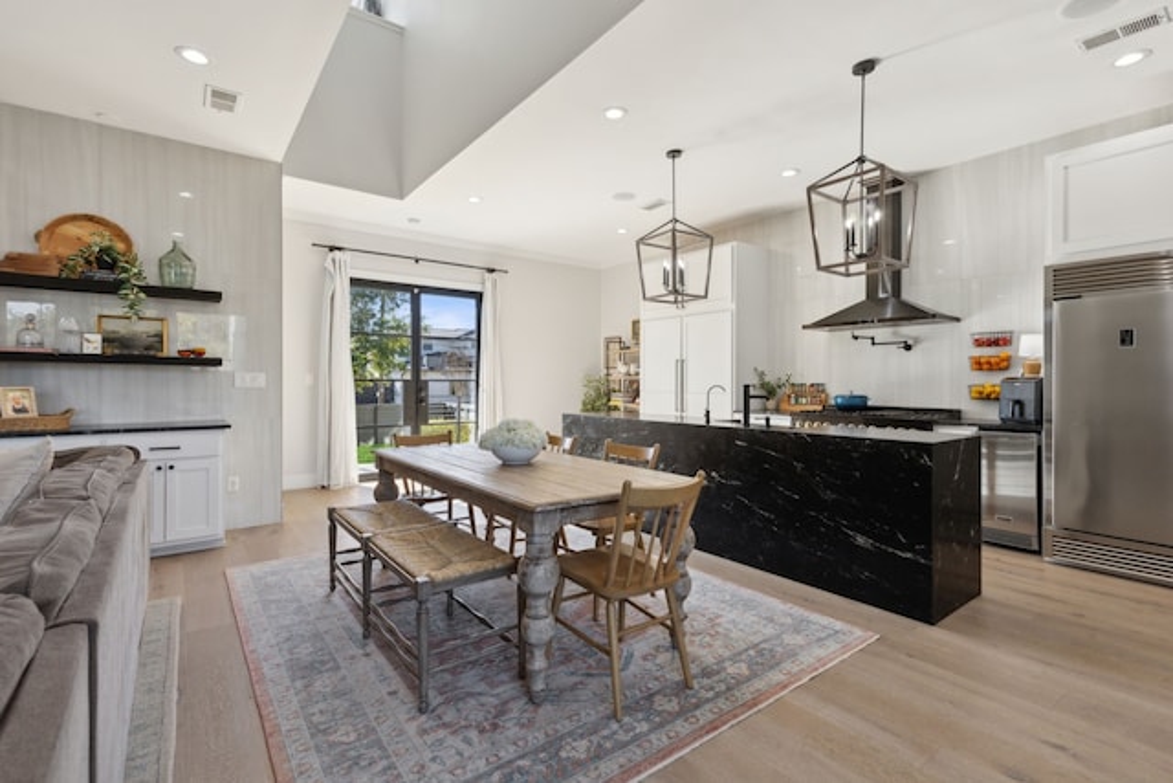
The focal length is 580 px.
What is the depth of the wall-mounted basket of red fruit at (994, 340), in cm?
441.8
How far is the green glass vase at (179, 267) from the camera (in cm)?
398.2
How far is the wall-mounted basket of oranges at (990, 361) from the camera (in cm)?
440.0
